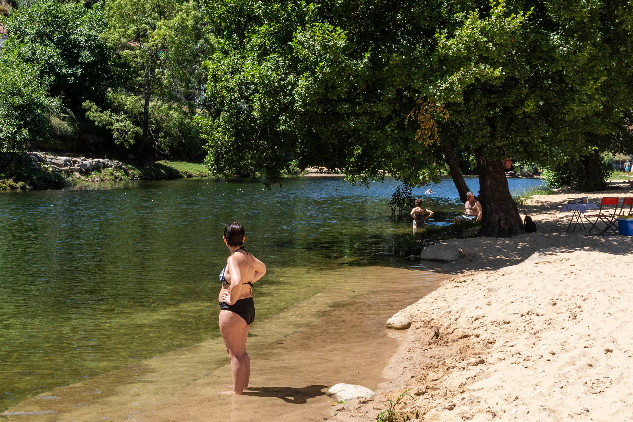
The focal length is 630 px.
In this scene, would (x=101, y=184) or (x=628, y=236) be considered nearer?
(x=628, y=236)

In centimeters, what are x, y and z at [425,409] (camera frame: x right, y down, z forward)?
(119, 217, 692)

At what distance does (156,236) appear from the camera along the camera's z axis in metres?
23.4

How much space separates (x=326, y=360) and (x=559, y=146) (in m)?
13.1

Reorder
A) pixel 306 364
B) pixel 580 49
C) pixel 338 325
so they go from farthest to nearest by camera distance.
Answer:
1. pixel 580 49
2. pixel 338 325
3. pixel 306 364

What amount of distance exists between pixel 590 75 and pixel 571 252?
6167mm

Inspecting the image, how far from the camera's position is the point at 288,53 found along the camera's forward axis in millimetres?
19140

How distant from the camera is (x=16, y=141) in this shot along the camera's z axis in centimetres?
4708

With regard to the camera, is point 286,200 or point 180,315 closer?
point 180,315

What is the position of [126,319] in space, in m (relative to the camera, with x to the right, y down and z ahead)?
(-3.59, 2.04, 11.67)

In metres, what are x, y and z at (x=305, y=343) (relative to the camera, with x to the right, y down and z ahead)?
(-0.19, 2.21, 10.43)

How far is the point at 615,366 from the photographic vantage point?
7.11m

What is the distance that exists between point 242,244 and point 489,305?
5307 millimetres

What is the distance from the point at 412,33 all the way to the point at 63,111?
1925 inches

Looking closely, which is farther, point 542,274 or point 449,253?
point 449,253

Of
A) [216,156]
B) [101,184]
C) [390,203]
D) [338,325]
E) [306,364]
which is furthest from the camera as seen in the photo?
[101,184]

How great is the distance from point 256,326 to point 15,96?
43789 millimetres

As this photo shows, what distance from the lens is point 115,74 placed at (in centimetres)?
6662

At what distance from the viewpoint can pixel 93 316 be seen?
1180cm

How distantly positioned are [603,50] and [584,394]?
15.7 metres

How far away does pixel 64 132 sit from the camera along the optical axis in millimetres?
56936

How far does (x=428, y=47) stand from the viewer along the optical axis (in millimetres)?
17755

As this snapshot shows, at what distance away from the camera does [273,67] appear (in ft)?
61.2
